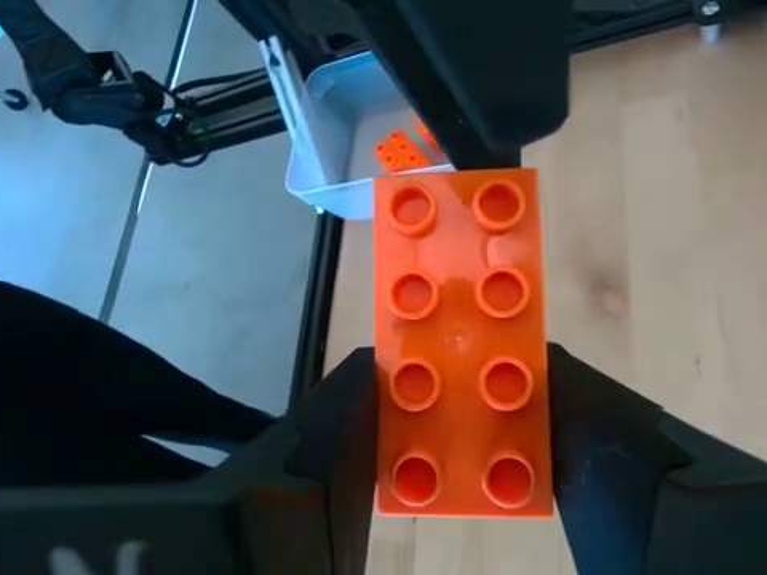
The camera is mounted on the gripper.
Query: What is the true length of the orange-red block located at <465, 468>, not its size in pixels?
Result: 6.4 centimeters
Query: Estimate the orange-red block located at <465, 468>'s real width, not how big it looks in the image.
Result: 3.1 centimeters
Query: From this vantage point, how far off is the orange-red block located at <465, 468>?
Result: 9.4 centimeters
